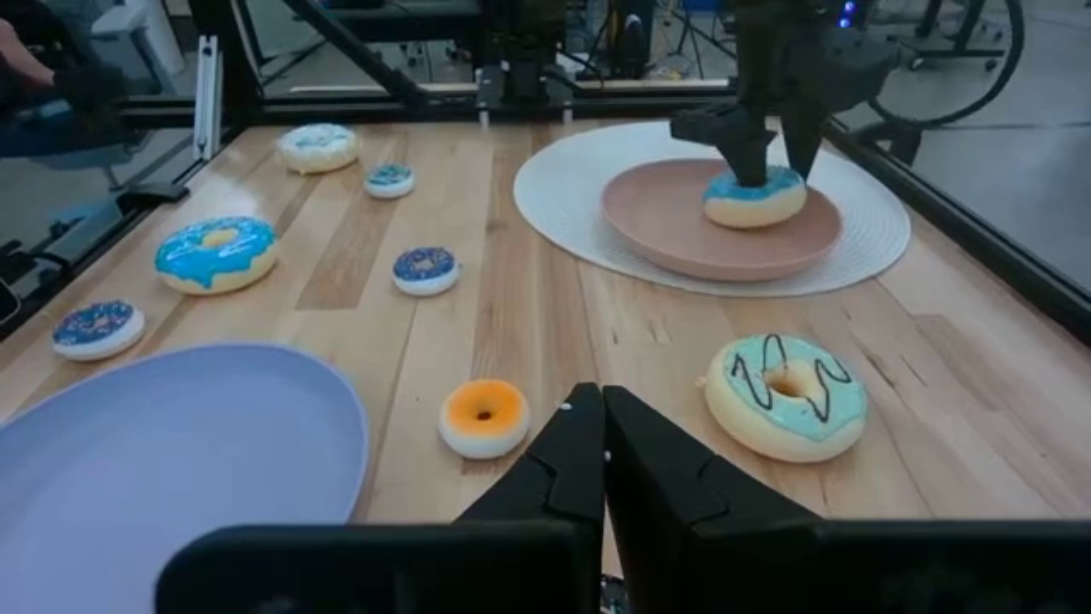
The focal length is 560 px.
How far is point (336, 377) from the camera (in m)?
0.31
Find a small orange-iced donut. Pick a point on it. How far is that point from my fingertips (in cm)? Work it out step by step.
Where the fingertips would meet: at (600, 405), depth ≈ 10.9 cm
Small orange-iced donut: at (486, 411), depth ≈ 30.1 cm
Ahead = object depth − fingertip depth = 30.1 − 10.9 = 19.2 cm
Right of the fingertips ≈ -4.3 cm
Down from the fingertips ≈ 3.6 cm
Straight-line distance = √(ahead² + right² + down²) = √(19.2² + (-4.3)² + 3.6²) = 20.0 cm
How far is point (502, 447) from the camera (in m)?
0.29
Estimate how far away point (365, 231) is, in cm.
48.8
